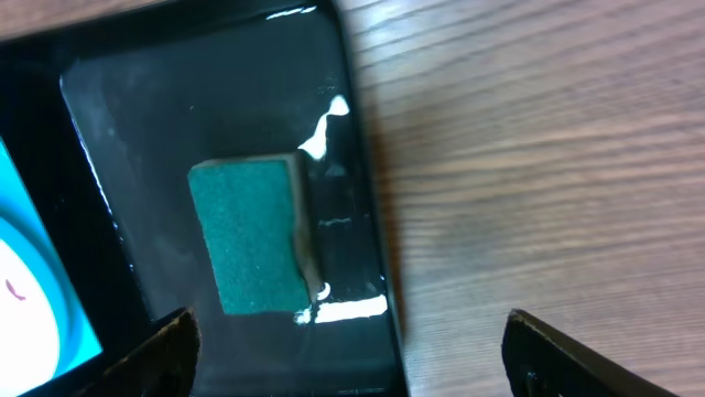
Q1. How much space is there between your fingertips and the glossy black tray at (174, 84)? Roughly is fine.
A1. Roughly 18 cm

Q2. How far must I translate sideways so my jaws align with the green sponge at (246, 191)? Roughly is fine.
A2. 6 cm to the left

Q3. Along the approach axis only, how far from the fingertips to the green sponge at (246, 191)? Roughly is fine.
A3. Roughly 10 cm

